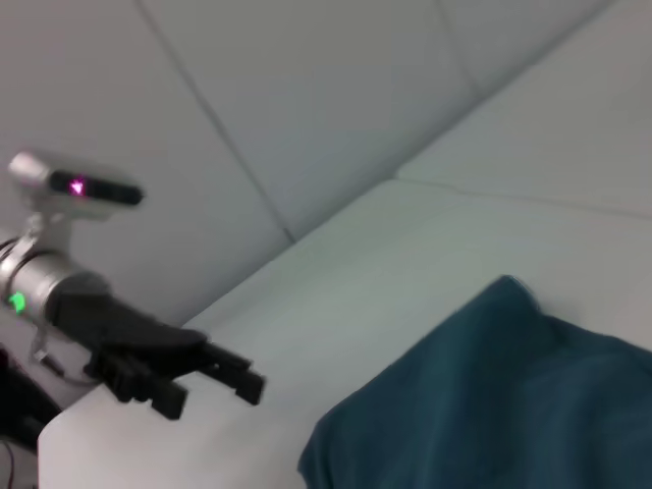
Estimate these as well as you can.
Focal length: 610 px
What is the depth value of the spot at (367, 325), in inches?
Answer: That's 23.9 inches.
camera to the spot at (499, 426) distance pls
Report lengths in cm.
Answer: Maybe 41.7 centimeters.
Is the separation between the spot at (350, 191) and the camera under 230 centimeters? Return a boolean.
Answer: true
